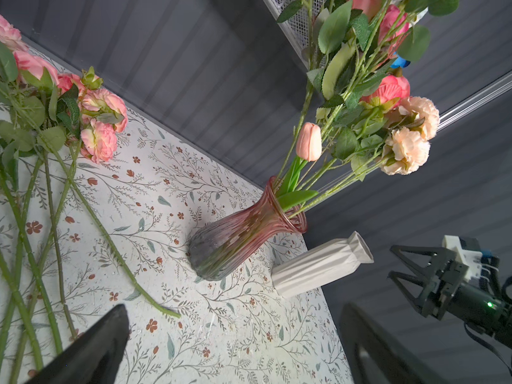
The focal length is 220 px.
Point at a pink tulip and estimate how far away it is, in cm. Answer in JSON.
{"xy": [309, 138], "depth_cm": 27.3}
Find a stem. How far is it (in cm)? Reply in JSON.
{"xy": [162, 309], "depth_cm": 31.2}
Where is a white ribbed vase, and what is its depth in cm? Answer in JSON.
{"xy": [335, 259], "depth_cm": 49.4}
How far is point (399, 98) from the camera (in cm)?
36.2
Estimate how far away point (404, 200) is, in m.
0.748
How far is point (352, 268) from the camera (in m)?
0.489
